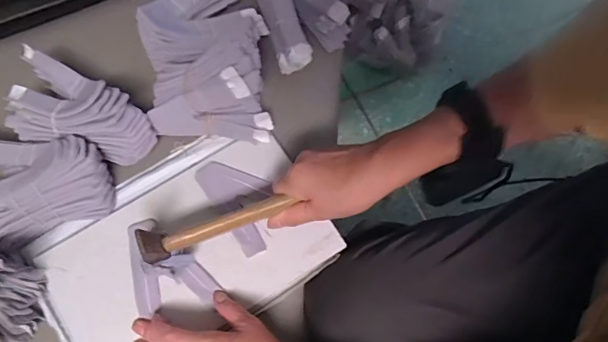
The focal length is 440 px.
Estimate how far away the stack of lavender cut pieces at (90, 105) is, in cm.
46.4
